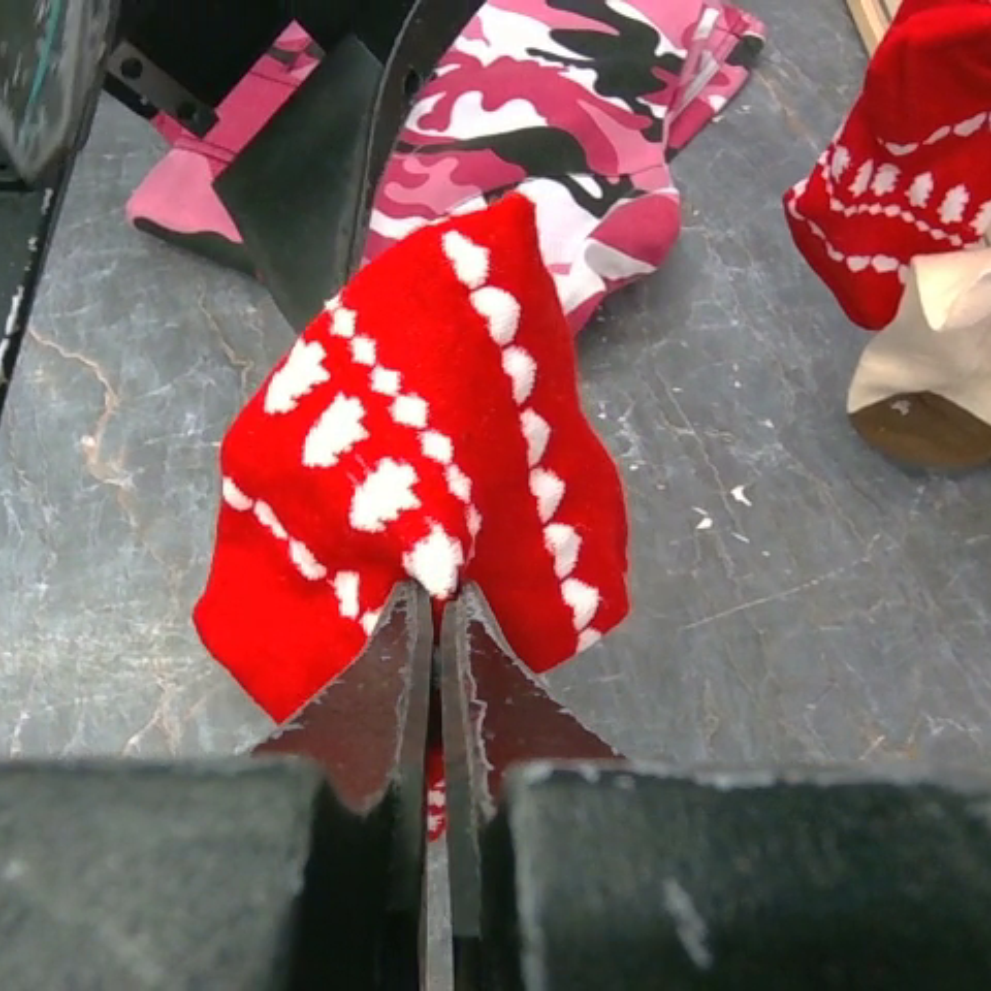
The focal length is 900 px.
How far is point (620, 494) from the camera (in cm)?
17.9
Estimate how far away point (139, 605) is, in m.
0.378
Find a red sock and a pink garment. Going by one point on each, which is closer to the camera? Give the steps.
Red sock: at (413, 453), depth ≈ 14.1 cm
Pink garment: at (579, 83), depth ≈ 49.4 cm
Comparison: 14.1 < 49.4
Closer to the camera: red sock
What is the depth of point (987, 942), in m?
0.030
